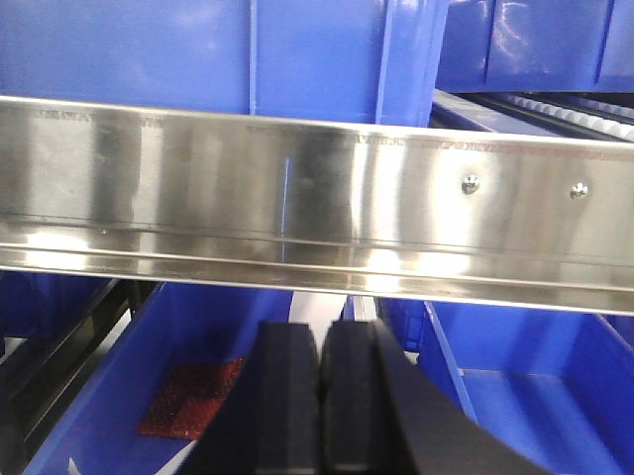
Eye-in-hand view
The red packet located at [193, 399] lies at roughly 0.826 metres from the camera.
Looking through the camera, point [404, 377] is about 0.089 metres away.
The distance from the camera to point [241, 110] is 0.274 metres.
